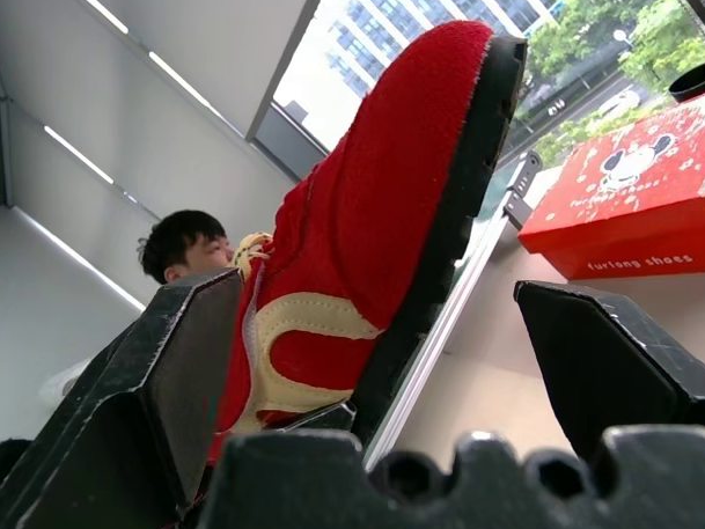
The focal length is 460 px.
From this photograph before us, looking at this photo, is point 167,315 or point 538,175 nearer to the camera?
point 167,315

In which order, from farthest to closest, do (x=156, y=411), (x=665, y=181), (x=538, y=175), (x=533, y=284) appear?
(x=538, y=175)
(x=665, y=181)
(x=533, y=284)
(x=156, y=411)

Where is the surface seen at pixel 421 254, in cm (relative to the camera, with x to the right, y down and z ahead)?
(1.7, -0.3, 11.2)

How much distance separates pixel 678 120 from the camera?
1.262ft

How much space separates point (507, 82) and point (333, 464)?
0.090 metres

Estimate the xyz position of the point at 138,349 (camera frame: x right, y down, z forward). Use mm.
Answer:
(-30, 12, 63)

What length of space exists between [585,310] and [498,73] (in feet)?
0.187

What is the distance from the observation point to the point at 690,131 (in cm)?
36.6

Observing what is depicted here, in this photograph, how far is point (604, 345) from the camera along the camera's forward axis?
0.072 m

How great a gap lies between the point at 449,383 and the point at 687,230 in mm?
298

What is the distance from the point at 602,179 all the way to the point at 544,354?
39.6 cm

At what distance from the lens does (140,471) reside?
6.3 cm

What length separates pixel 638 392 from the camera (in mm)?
65

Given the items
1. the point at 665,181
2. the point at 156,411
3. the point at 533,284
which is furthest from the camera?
the point at 665,181

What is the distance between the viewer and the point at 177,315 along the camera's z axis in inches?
2.72

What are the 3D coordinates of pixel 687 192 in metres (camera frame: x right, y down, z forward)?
(0.242, -0.052, 0.329)

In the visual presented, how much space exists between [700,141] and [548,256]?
6.60 inches

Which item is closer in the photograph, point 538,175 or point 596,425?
point 596,425

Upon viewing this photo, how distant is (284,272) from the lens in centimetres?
13.1

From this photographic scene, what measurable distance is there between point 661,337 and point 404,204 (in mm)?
59

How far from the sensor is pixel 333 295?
4.79 inches

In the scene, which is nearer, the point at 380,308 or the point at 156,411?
the point at 156,411

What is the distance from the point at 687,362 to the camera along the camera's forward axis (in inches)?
2.50
